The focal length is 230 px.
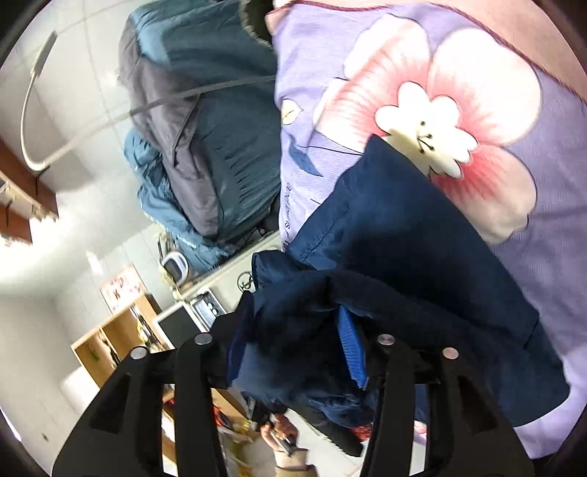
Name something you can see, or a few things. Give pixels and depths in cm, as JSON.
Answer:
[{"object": "navy jacket", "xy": [422, 257], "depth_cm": 11.2}]

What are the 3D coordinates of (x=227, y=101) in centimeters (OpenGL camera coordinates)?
(-17.1, 35.3, -49.7)

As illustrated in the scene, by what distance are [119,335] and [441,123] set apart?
1957 millimetres

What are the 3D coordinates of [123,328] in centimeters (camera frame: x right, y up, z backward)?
(-128.9, -69.8, -124.3)

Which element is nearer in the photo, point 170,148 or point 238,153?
point 170,148

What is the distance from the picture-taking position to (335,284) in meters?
0.107

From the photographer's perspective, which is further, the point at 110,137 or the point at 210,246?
the point at 210,246

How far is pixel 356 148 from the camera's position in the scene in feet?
0.515

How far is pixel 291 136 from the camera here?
0.678 ft

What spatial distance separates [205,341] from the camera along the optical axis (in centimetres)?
7.4

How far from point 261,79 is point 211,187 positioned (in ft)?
1.449

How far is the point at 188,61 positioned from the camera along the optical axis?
35.8 cm

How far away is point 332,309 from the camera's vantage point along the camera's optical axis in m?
0.108

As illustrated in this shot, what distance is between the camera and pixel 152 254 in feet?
6.993

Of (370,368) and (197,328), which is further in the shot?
(197,328)

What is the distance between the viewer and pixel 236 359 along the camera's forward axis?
0.077 metres

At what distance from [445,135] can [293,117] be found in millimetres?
137

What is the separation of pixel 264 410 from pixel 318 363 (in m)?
0.505
